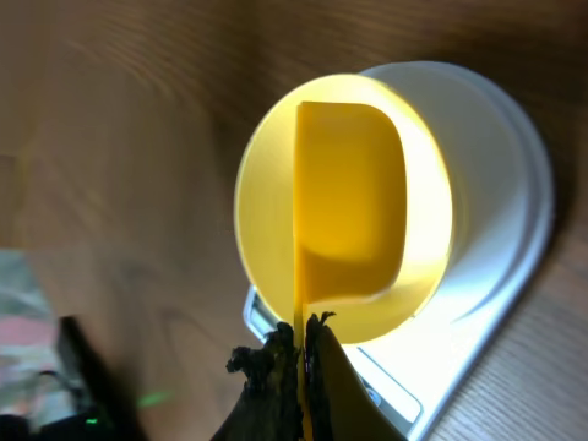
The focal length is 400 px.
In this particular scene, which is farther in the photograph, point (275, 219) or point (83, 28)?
point (83, 28)

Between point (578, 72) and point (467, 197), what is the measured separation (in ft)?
0.268

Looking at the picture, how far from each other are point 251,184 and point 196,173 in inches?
7.41

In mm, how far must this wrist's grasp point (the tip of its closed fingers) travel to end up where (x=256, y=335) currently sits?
222

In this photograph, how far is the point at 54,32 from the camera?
26.87 inches

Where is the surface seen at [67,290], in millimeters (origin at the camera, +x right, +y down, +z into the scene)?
(-365, 114, 634)

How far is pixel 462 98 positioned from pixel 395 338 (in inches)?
5.05

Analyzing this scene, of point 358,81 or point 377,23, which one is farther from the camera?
point 377,23

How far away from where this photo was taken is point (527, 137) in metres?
0.176

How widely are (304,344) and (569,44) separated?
192 millimetres

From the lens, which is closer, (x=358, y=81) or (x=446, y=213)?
(x=446, y=213)

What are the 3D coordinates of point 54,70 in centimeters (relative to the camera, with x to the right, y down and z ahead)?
(-41.9, -26.2, 68.2)

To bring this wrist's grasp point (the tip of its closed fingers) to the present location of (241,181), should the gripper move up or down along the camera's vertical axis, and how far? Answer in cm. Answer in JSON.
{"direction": "up", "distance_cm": 5.5}

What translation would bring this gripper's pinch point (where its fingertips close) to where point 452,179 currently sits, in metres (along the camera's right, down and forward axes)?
(0.059, -0.049, 0.051)

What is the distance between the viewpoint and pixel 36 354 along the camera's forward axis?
1.022 meters

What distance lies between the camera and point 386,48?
0.248m

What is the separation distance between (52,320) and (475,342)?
730mm

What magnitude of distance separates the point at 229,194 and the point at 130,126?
21.4 cm

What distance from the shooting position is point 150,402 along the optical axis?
1.488ft

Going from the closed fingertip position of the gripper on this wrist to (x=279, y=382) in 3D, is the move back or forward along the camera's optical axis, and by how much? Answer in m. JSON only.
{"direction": "back", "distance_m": 0.023}

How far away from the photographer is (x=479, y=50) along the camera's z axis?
0.210 meters

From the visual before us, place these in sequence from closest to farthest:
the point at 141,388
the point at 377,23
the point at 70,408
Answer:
1. the point at 377,23
2. the point at 141,388
3. the point at 70,408

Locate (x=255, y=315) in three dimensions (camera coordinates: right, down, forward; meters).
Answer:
(-0.030, 0.073, 0.307)

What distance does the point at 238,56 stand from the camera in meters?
0.344

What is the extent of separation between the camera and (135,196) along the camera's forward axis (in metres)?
0.476

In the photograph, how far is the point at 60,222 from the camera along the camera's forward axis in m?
0.655

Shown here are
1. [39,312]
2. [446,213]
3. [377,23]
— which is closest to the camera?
[446,213]
